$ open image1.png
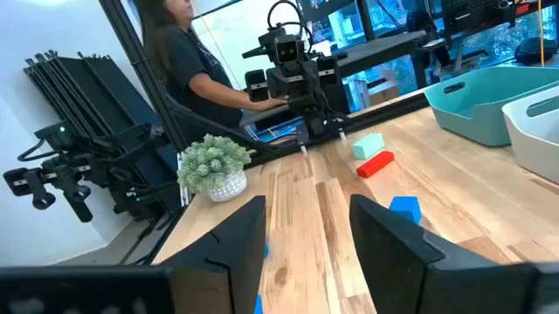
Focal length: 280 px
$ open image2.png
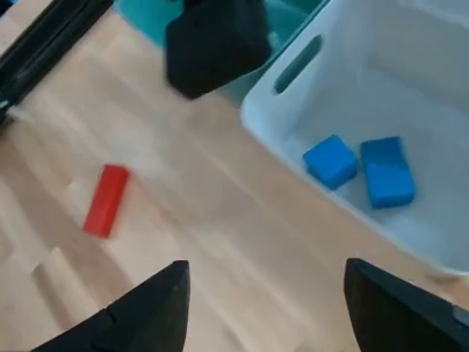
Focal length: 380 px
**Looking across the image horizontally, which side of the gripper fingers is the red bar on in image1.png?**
right

